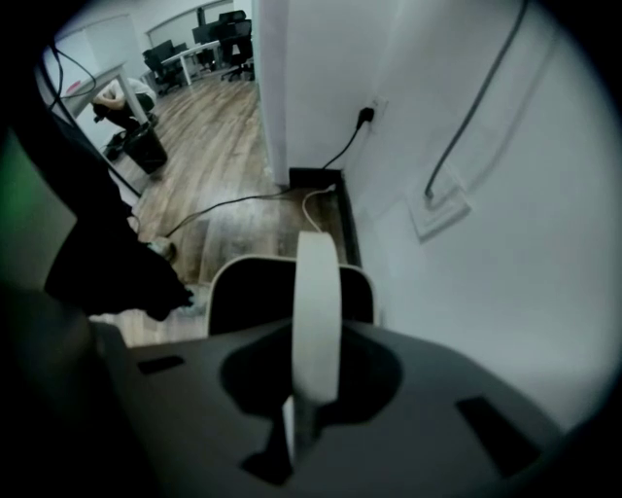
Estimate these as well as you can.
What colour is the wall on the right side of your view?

The wall is white.

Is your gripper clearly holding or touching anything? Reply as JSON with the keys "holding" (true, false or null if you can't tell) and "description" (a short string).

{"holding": null, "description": "A pale upright strip is in front of the gripper's dark body, but it is unclear whether it is a held object or part of the gripper."}

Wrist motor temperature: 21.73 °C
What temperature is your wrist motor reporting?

21.73 °C

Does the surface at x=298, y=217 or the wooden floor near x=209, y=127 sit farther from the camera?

the wooden floor near x=209, y=127

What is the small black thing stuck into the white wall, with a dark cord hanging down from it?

It is a plug in a wall socket.

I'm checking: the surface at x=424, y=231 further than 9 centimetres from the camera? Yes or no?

yes

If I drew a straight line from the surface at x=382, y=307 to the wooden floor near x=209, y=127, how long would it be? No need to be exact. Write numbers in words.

one hundred forty-two centimetres

